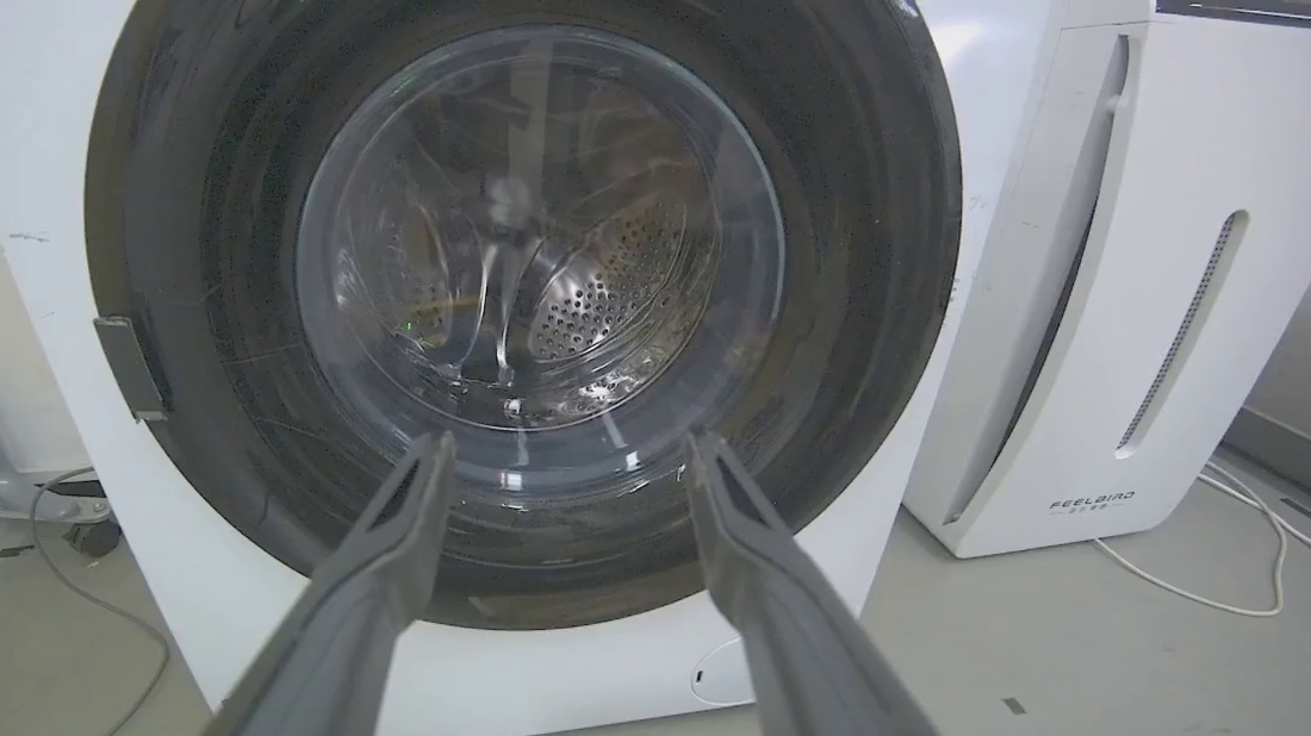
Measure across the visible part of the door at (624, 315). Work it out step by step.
Real size ≈ 48.6 cm
Opposite edges: (107, 315), (943, 315)
Size in pixels = 943 - 107 = 836 px
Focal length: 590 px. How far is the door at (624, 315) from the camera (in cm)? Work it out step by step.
Depth = focal length × real size / size in pixels = 590 × 48.6 / 836 = 34.3 cm
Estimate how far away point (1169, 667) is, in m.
0.672
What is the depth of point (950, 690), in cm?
66.6
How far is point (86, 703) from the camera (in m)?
0.656
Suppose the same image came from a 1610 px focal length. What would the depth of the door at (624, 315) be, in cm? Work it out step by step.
Depth = focal length × real size / size in pixels = 1610 × 48.6 / 836 = 93.6 cm
